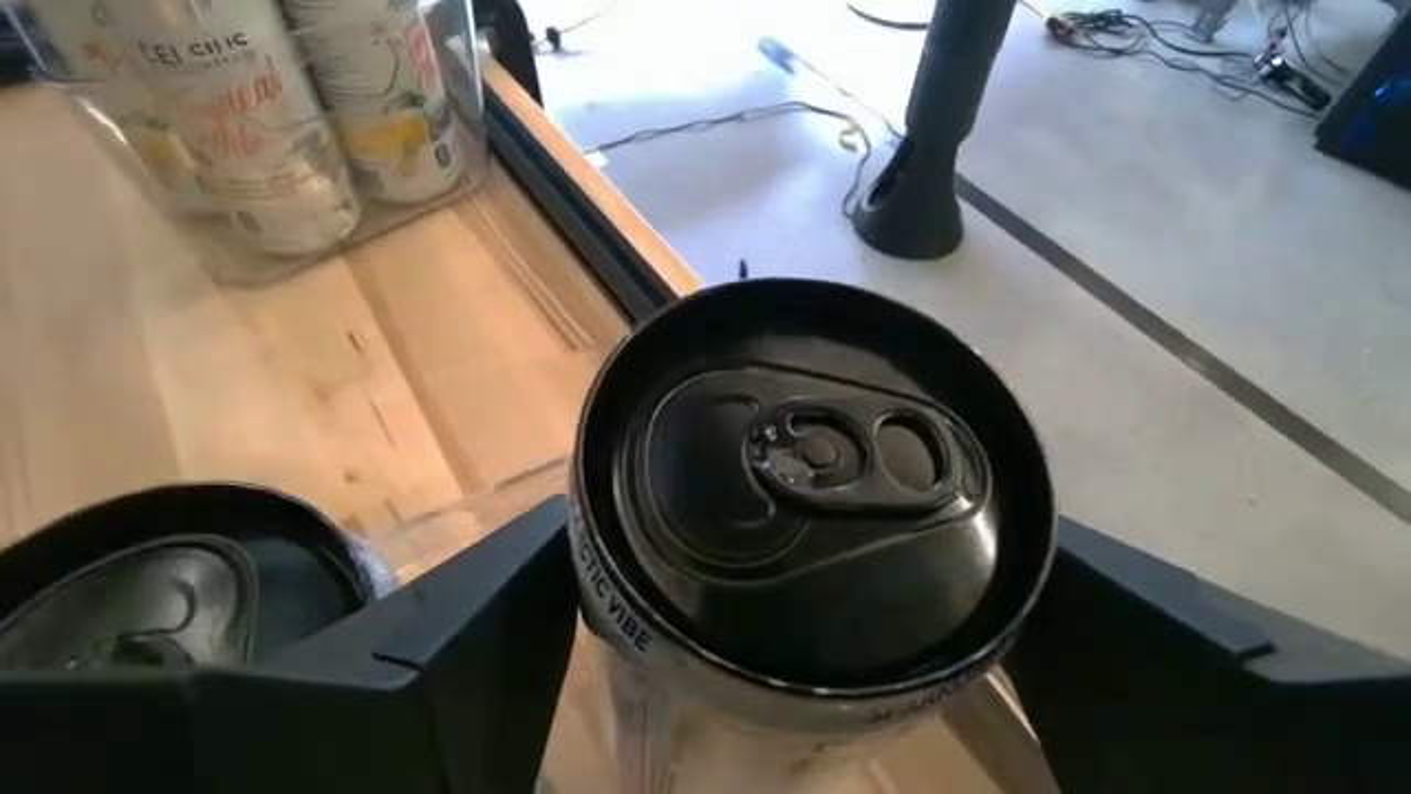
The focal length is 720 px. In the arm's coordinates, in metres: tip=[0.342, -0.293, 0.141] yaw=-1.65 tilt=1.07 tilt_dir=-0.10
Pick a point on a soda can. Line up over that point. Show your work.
Soda can: at (84, 36)
Where the gripper would land: (787, 518)
Error right in the picture: about -0.264 m
Error up in the picture: about 0.236 m
Picture right, in the arm's axes = (cos(yaw), sin(yaw)) = (cos(-1.65), sin(-1.65)) = (-0.079, -0.997)
Picture up, in the arm's axes = (-sin(yaw), cos(yaw)) = (0.997, -0.079)
Move = error right * picture right + error up * picture up = -0.264 * (-0.079, -0.997) + 0.236 * (0.997, -0.079) = (0.256, 0.245) m
Target = tip + move = (0.342, -0.293) + (0.256, 0.245) = (0.598, -0.048) m
Length of the move = sqrt(0.256^2 + 0.245^2) = 0.354 m
Already lined up (within 0.02 m)? 0.354 >= 0.02, so no
